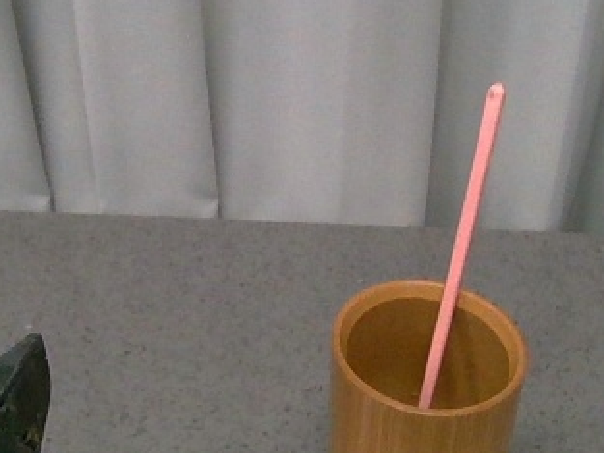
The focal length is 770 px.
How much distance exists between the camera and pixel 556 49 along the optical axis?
552 millimetres

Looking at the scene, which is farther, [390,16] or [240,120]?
[240,120]

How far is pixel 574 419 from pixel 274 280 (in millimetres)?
222

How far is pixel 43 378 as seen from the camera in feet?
0.325

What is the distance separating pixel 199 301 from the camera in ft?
1.798

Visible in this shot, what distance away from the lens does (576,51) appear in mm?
550

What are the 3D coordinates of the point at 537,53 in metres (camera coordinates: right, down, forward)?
(0.172, -0.128, 0.559)

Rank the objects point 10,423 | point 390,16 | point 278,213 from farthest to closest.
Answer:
1. point 278,213
2. point 390,16
3. point 10,423

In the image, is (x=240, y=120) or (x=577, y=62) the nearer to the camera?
(x=577, y=62)

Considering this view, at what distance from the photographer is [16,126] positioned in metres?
0.598

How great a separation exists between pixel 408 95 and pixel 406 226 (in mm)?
118

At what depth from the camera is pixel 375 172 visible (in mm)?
605

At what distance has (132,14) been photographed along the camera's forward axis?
53.1 cm

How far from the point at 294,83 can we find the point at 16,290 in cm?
25.5

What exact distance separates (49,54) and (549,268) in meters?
0.416

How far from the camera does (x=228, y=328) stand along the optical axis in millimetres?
526

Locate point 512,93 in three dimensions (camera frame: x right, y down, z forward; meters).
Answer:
(0.160, -0.102, 0.585)
